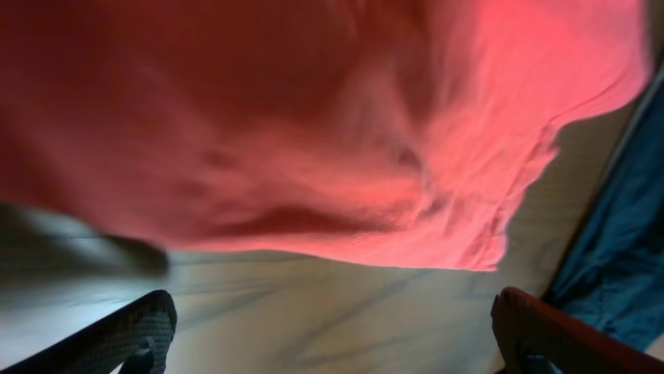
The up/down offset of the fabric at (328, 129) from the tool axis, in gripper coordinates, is 4 cm up.
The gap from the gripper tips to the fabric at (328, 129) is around 5 cm.
